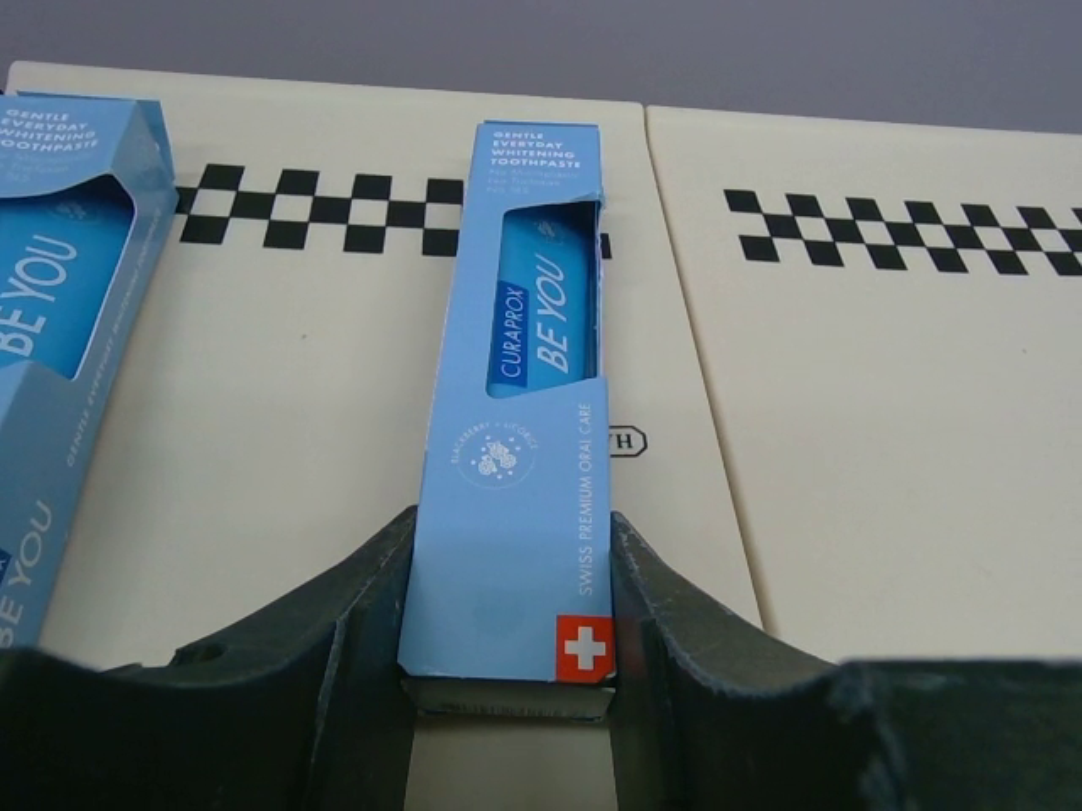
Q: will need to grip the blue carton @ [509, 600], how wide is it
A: 1.4 in
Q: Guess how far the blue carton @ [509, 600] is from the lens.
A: 4.5 in
